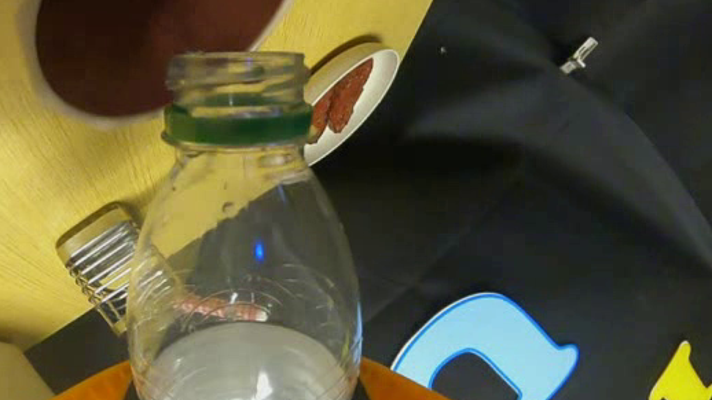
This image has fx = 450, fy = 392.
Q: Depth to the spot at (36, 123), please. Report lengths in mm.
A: 229 mm.
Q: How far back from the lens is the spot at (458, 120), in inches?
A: 33.6 in.
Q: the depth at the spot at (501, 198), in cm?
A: 80.5 cm.
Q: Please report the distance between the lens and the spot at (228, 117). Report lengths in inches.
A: 3.3 in.
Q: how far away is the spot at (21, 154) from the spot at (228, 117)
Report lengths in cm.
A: 24.6 cm.
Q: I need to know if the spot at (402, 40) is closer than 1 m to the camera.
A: Yes.
